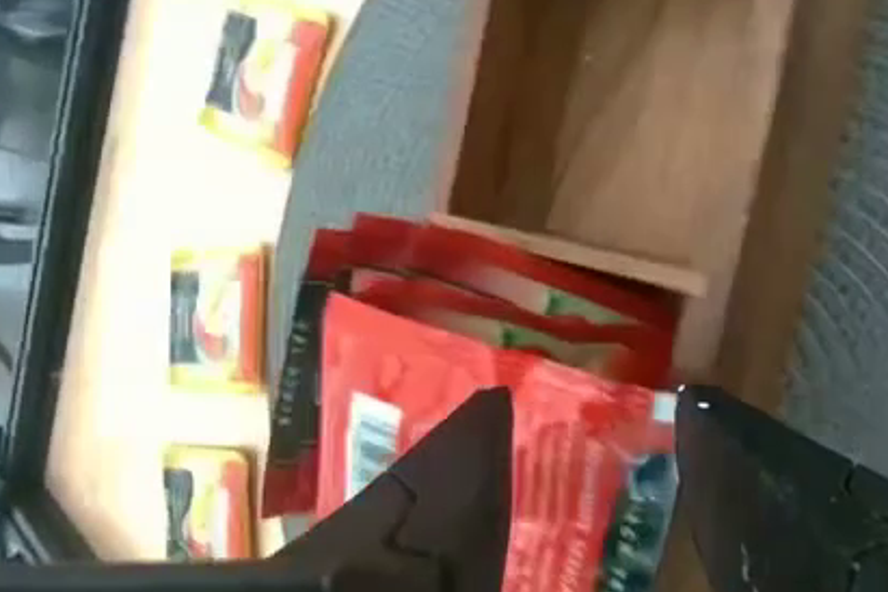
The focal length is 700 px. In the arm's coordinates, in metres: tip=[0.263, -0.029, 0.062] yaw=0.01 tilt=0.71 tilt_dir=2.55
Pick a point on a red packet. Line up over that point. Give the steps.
Red packet: at (595, 480)
Where the gripper would land: (630, 390)
Error right in the image ≈ -0.006 m
Error up in the image ≈ -0.016 m
Image right, in the arm's axes = (cos(yaw), sin(yaw)) = (cos(0.01), sin(0.01)) = (1.000, 0.010)
Image up, in the arm's axes = (-sin(yaw), cos(yaw)) = (-0.010, 1.000)
Move = error right * image right + error up * image up = -0.006 * (1.000, 0.010) + (-0.016) * (-0.010, 1.000) = (-0.006, -0.016) m
Goal = tip + move = (0.263, -0.029) + (-0.006, -0.016) = (0.257, -0.045) m
Length of the move = sqrt((-0.006)^2 + (-0.016)^2) = 0.017 m
Lined up already (within 0.02 m)? 0.017 < 0.02, so yes
